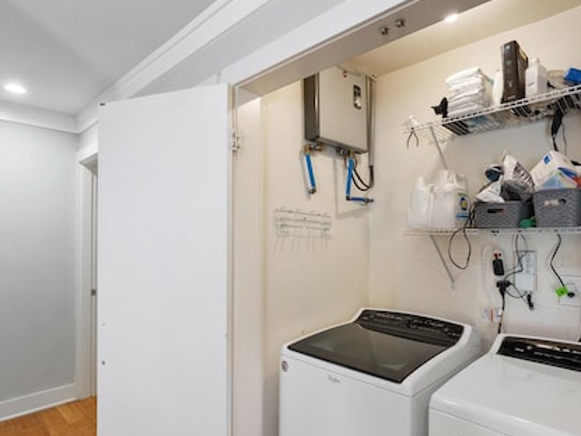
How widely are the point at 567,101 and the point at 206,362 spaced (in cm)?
187

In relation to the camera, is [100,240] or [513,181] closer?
[513,181]

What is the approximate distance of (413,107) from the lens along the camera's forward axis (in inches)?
83.5

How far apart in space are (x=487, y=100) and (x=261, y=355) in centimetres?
156

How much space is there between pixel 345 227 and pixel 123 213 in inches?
44.9

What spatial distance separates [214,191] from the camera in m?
1.57

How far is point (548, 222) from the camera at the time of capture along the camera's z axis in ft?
4.43

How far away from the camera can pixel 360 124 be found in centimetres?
214

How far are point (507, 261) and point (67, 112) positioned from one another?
11.5 feet

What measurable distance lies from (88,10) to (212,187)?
107cm

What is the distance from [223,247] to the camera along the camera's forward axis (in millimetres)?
1524

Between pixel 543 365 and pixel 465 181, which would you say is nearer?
pixel 543 365

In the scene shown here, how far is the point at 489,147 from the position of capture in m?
1.79

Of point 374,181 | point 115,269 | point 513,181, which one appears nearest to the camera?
point 513,181

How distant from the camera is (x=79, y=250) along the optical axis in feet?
11.0

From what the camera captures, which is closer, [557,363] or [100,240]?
[557,363]

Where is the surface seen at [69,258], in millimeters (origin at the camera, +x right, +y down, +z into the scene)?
(-1873, 372, 3361)

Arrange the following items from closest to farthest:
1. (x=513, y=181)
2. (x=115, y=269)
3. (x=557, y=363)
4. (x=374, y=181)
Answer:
(x=557, y=363)
(x=513, y=181)
(x=115, y=269)
(x=374, y=181)

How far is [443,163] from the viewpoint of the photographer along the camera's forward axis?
198cm

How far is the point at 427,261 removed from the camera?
1.99 m

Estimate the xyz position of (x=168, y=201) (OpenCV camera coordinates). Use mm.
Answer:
(-522, -64, 1689)

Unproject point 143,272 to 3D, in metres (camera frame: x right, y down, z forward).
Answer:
(-0.66, 0.26, 1.73)

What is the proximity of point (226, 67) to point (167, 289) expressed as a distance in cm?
101
